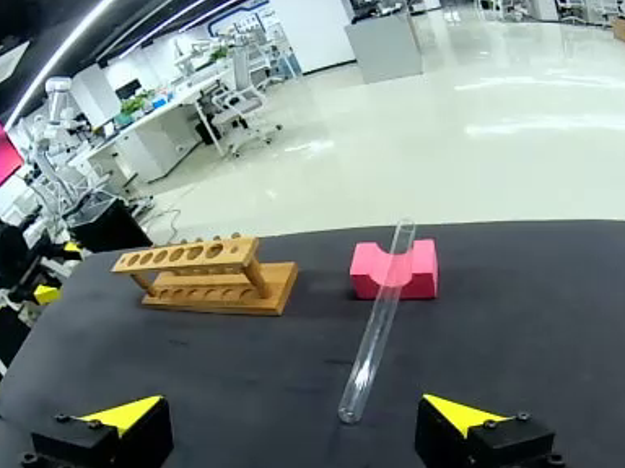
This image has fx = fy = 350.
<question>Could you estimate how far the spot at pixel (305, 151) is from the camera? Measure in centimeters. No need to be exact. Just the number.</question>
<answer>269</answer>
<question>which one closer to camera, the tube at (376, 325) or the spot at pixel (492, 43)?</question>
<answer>tube at (376, 325)</answer>
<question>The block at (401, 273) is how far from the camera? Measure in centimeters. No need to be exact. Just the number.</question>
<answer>32</answer>
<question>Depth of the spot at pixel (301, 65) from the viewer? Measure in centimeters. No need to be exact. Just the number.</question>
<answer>479</answer>
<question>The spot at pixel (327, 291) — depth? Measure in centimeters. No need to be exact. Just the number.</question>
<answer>36</answer>
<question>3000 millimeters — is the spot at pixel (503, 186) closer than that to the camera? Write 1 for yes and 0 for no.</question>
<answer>1</answer>
